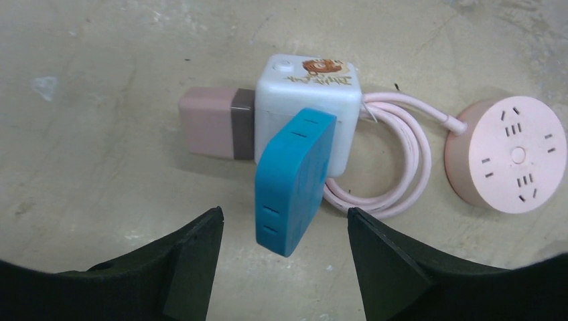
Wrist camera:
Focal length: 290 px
Looking at the blue plug seen at (x=292, y=180) and the pink plug seen at (x=207, y=122), the one further back is the pink plug.
The white cube socket seen at (x=304, y=93) and the round pink socket seen at (x=516, y=153) are 21 cm apart.
Edge to edge, the pink plug seen at (x=207, y=122) spans 4 cm.
In the depth comparison of the round pink socket seen at (x=516, y=153) and the white cube socket seen at (x=304, y=93), the closer one is the white cube socket.
